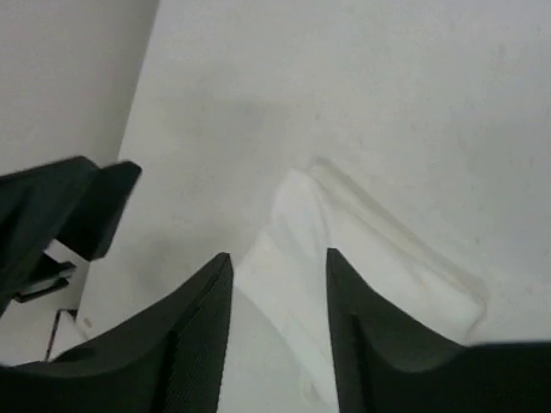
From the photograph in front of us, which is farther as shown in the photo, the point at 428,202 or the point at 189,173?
the point at 189,173

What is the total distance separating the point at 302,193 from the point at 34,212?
18.8 cm

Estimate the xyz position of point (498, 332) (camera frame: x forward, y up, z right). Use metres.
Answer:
(0.241, -0.065, 0.115)

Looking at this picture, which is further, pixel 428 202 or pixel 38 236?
pixel 428 202

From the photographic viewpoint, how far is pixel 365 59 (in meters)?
0.348

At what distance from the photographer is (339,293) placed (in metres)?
0.107

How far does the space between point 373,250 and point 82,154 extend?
21.58 inches

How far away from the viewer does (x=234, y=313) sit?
1.356ft

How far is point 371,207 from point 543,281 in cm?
11.9

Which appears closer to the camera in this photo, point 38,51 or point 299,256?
point 299,256

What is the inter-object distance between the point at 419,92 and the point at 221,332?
0.233m

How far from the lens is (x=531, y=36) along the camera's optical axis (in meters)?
0.254

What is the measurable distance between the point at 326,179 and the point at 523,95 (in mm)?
148

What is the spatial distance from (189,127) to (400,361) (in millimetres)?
497

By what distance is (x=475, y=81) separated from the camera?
275 mm

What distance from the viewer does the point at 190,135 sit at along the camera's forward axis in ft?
1.744

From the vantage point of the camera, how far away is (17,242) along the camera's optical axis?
26.6 centimetres

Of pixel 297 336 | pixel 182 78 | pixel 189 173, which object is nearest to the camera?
pixel 297 336

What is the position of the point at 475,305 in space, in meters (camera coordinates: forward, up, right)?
(0.252, -0.053, 0.107)

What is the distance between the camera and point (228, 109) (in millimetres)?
480

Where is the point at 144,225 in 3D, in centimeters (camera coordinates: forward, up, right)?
(57.9, -2.3, -15.7)

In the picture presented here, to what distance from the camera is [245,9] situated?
0.492 m

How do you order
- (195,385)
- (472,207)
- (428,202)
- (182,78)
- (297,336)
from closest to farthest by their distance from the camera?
(195,385) < (472,207) < (428,202) < (297,336) < (182,78)
